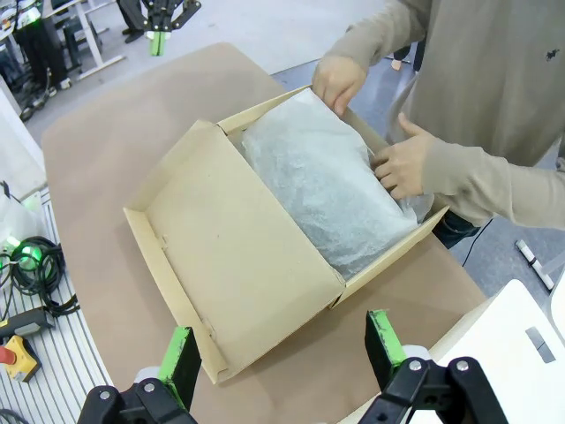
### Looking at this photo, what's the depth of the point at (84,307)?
0.507 meters

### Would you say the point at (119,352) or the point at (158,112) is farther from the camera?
The point at (158,112)

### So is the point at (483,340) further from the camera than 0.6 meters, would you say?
No

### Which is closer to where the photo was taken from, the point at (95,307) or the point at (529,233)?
The point at (95,307)

